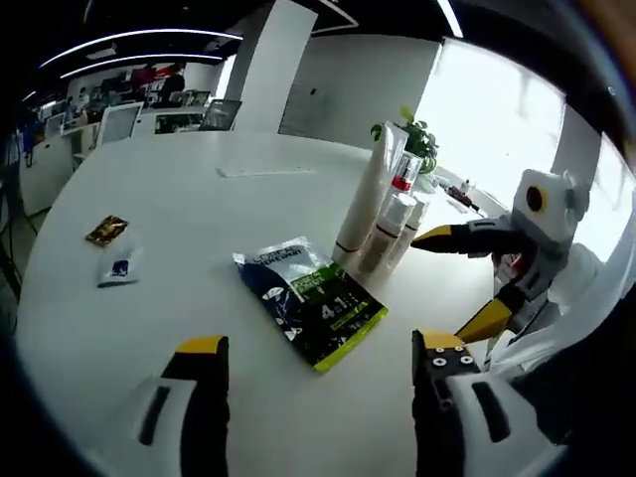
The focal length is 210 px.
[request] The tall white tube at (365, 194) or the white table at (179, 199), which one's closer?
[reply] tall white tube
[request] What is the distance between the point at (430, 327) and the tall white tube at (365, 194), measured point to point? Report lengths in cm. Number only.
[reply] 18.8
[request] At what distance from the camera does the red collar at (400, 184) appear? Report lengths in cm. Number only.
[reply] 24.7
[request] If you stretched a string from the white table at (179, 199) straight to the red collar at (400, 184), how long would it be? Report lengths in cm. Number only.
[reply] 34.5
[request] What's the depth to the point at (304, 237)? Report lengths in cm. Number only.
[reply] 31.0
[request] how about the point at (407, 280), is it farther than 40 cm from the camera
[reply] no
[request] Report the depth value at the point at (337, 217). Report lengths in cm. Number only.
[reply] 39.7
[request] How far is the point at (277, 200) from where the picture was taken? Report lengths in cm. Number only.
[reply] 38.4
